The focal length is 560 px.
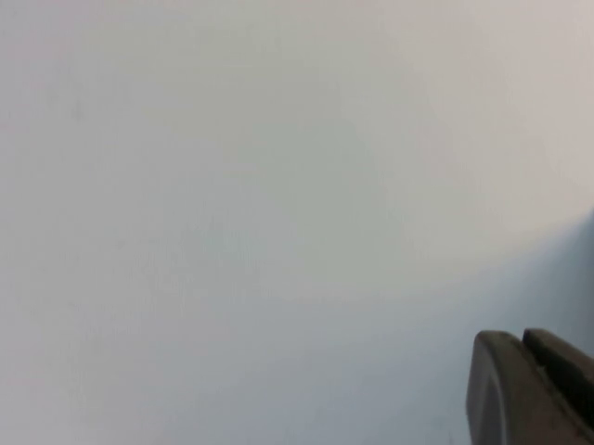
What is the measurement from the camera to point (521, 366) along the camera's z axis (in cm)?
9.3

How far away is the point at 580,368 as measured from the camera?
93 mm

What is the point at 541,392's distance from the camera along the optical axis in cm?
8.5

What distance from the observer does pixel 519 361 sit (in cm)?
9.5

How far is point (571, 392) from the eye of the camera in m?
0.089
